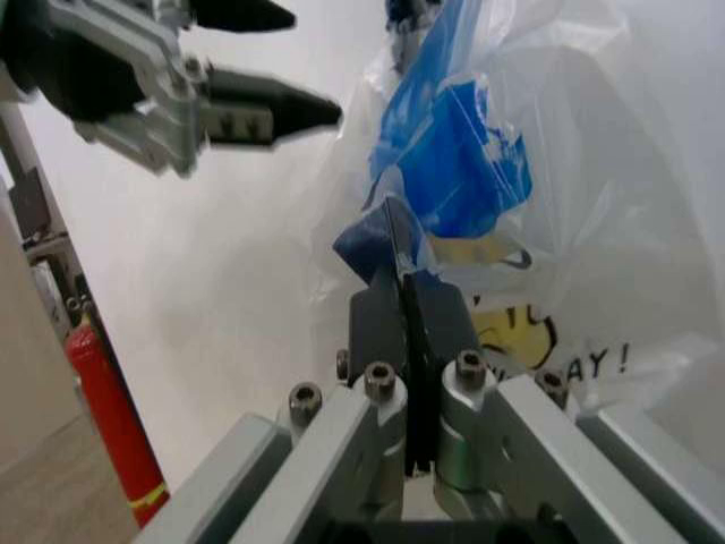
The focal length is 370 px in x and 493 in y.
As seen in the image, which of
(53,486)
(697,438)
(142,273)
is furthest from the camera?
(53,486)

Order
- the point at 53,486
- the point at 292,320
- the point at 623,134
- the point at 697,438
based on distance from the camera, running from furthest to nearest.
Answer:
1. the point at 53,486
2. the point at 292,320
3. the point at 697,438
4. the point at 623,134

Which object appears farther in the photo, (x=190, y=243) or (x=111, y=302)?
(x=111, y=302)

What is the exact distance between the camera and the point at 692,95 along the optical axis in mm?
274

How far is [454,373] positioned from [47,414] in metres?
2.273

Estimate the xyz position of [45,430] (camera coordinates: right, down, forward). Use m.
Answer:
(-1.475, 0.554, 1.712)

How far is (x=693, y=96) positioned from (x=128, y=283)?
827mm

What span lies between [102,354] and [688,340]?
1.016m

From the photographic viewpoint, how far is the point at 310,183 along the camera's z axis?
0.449 m

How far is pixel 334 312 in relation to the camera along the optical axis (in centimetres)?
48.5

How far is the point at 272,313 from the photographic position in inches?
21.26

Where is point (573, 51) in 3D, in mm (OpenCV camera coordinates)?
(158, -122, 268)

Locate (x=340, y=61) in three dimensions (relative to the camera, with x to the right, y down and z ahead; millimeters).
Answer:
(-20, -169, 392)

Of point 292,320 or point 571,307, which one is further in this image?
point 292,320

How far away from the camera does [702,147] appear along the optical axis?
279 mm

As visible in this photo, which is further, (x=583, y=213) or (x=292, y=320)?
(x=292, y=320)

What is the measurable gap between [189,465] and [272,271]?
0.478 metres

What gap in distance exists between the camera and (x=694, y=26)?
0.264 m

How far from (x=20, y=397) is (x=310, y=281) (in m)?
1.903

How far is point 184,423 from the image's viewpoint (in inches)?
29.49

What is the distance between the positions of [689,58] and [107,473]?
1.661 metres

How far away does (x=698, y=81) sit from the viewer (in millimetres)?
271

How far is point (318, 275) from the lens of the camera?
0.482 m
